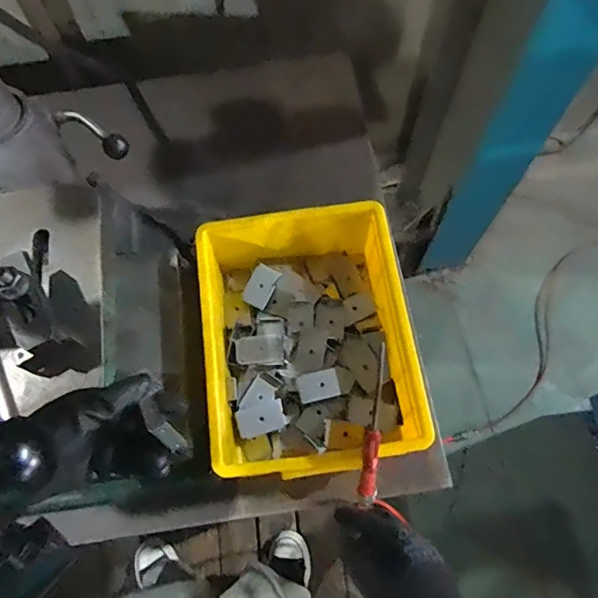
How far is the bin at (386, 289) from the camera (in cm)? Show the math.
Edges: (316, 206), (316, 475)
Real span across the view ~ 37.3 cm
Span in the image = 475 - 206 = 269 px
Focal length ~ 490 px
Depth = focal length * real span / span in the image = 490 * 37.3 / 269 = 67.9 cm
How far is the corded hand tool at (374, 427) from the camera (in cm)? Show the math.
Edges: (381, 341), (366, 506)
Real span across the view ~ 17.7 cm
Span in the image = sqrt((381 - 366)**2 + (506 - 341)**2) = 166 px
Depth = focal length * real span / span in the image = 490 * 17.7 / 166 = 52.2 cm
